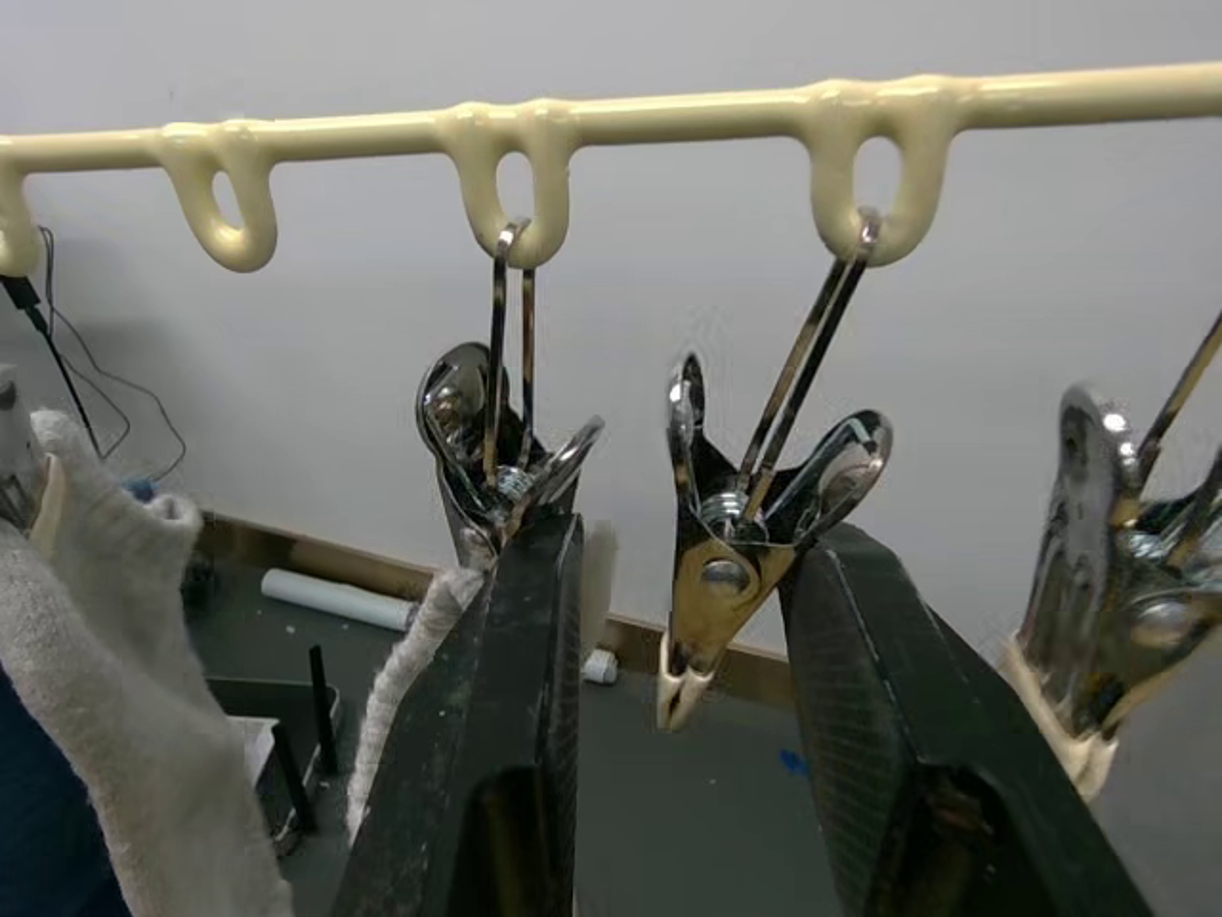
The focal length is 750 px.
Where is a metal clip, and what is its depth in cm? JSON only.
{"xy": [739, 539], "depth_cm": 9.0}
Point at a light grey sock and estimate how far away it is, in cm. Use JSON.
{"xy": [100, 660], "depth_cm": 14.9}
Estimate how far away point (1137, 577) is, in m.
0.106
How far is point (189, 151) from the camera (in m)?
0.112
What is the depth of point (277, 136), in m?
0.109
